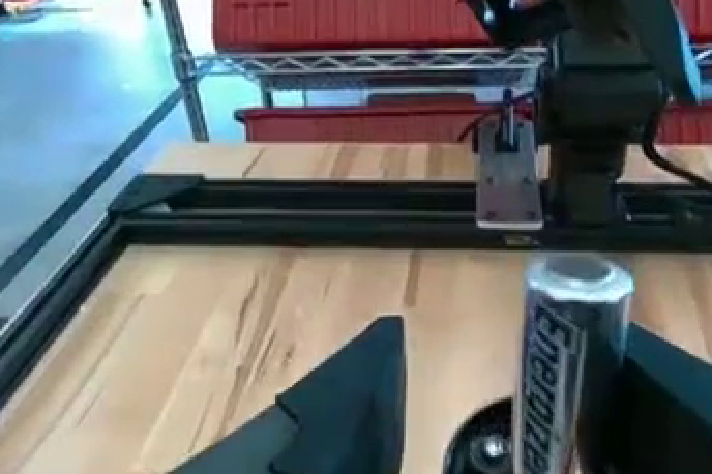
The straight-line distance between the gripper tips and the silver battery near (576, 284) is 0.025 m.
